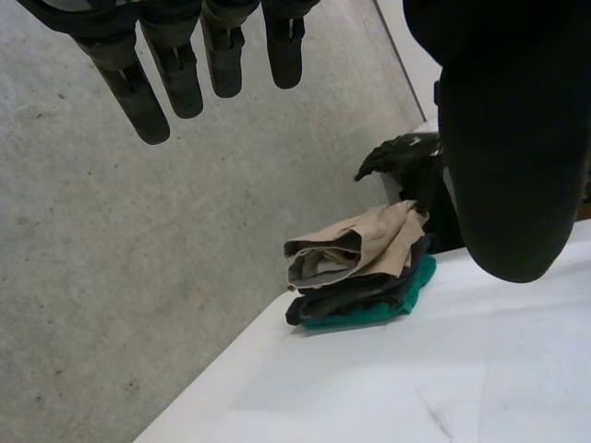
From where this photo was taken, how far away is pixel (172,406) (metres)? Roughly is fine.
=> 0.65
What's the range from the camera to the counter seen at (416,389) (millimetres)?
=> 404
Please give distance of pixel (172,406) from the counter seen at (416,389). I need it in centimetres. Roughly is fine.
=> 46
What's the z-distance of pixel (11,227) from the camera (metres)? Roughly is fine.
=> 0.55
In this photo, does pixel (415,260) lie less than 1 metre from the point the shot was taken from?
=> yep
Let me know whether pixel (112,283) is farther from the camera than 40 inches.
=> nope
